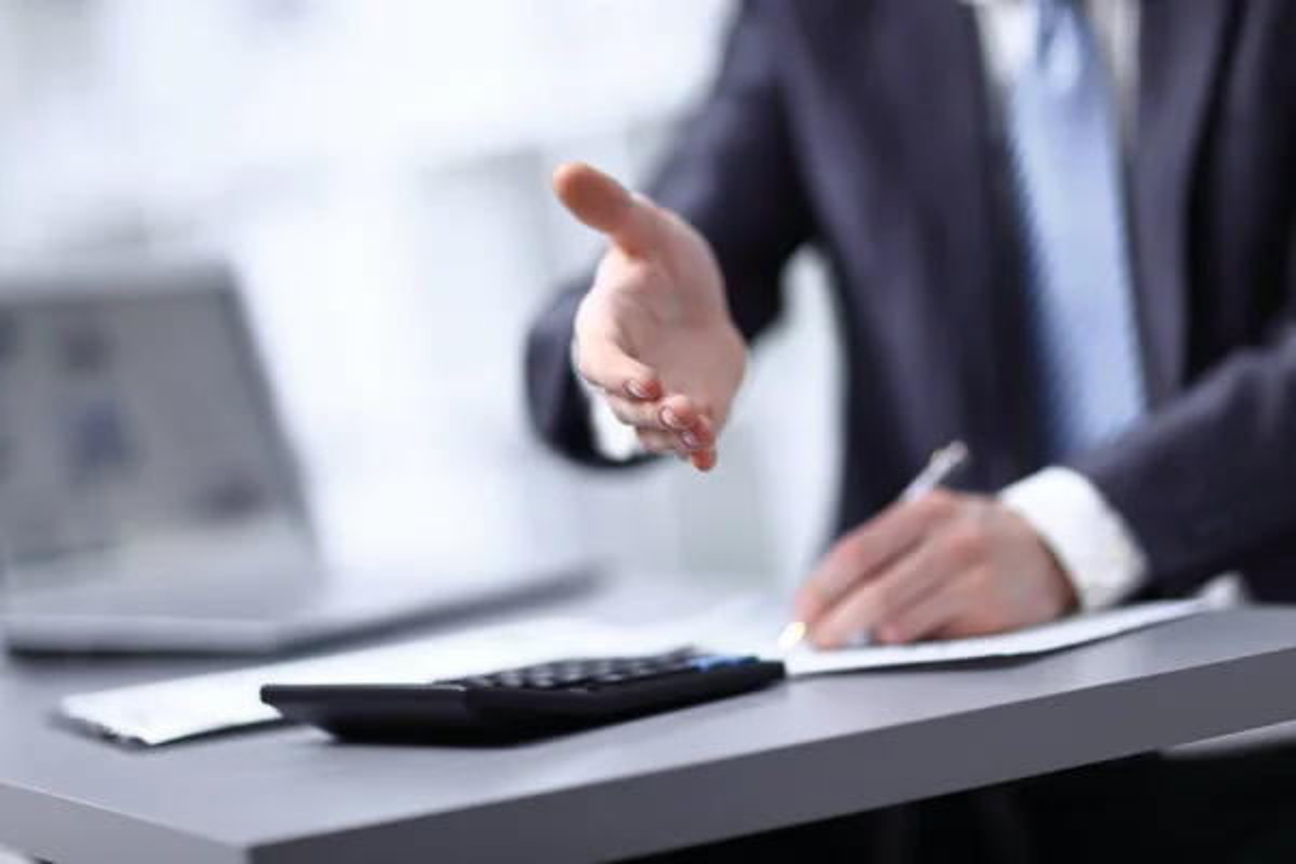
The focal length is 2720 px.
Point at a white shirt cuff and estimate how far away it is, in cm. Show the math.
Position in the image: (1081, 534)
Edge pixels: (1031, 476), (1130, 592)
Size in the image = sqrt((1130 - 1031)^2 + (592 - 476)^2) = 153 px
Real size ≈ 6.1 cm
Distance from the camera = focal length * real size / size in the image = 2720 * 6.1 / 153 = 108.4 cm
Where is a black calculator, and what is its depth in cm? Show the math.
Position in the image: (521, 698)
Edge pixels: (266, 703), (785, 672)
Size in the image = sqrt((785 - 266)^2 + (703 - 672)^2) = 520 px
Real size ≈ 16.9 cm
Distance from the camera = focal length * real size / size in the image = 2720 * 16.9 / 520 = 88.4 cm
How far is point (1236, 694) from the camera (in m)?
0.892
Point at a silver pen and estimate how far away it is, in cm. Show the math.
Position in the image: (908, 495)
Edge pixels: (787, 651), (960, 441)
Size in the image = sqrt((960 - 787)^2 + (651 - 441)^2) = 272 px
Real size ≈ 10.9 cm
Distance from the camera = focal length * real size / size in the image = 2720 * 10.9 / 272 = 109.0 cm
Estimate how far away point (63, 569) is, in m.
1.438
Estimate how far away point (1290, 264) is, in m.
1.357
